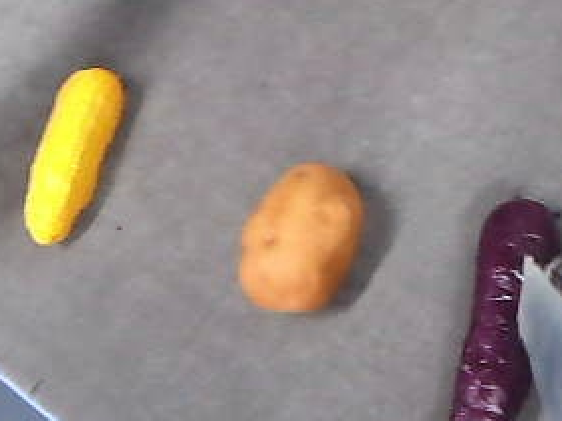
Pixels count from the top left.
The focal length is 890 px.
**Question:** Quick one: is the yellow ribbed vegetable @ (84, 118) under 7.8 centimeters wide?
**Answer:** Yep

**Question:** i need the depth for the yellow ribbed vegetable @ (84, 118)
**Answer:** 62.1 centimeters

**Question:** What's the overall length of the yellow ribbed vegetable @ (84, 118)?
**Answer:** 13.2 centimeters

